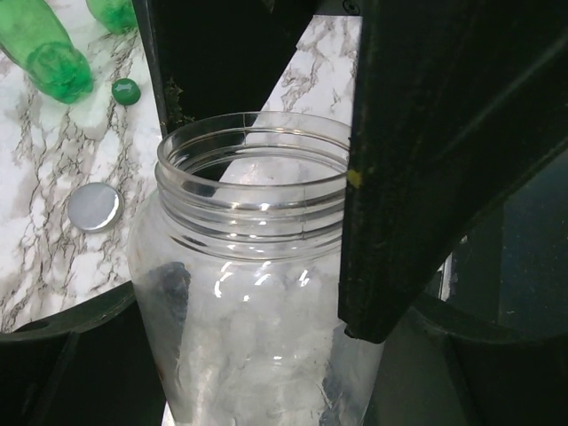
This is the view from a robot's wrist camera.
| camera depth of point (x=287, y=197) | 6 centimeters. |
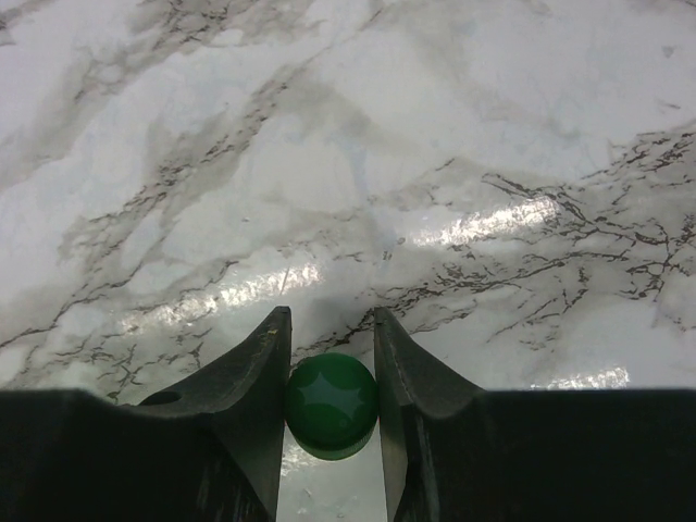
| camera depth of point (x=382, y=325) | 12 centimeters. |
